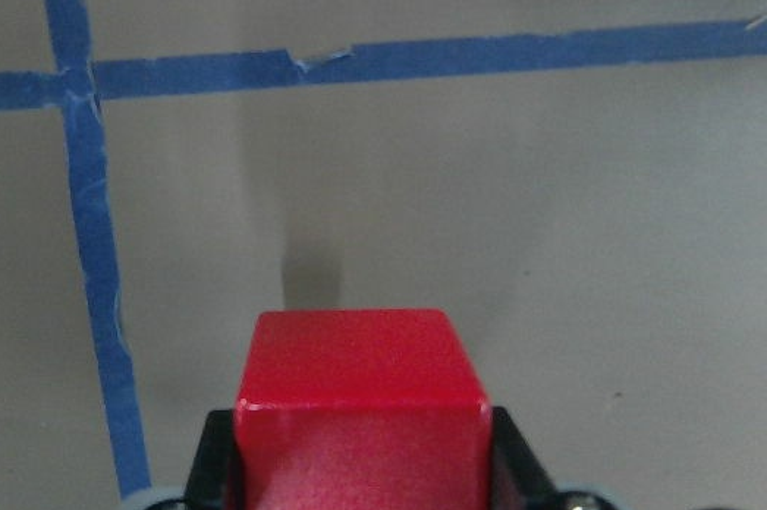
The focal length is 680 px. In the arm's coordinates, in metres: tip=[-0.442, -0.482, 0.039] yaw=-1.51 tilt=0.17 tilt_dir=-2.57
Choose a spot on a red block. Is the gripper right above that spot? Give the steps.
Red block: at (364, 408)
Where the gripper would land: (354, 445)
Offset right in the image ≈ -0.002 m
Offset up in the image ≈ 0.023 m
Image right, in the arm's axes = (cos(yaw), sin(yaw)) = (cos(-1.51), sin(-1.51)) = (0.061, -0.998)
Image up, in the arm's axes = (-sin(yaw), cos(yaw)) = (0.998, 0.061)
Move = offset right · image right + offset up · image up = -0.002 · (0.061, -0.998) + 0.023 · (0.998, 0.061) = (0.023, 0.003) m
Goal = tip + move = (-0.442, -0.482) + (0.023, 0.003) = (-0.419, -0.479) m
Length of the move = √(0.023² + 0.003²) = 0.023 m
Lined up (within 0.02 m)? 0.023 ≥ 0.02, so no
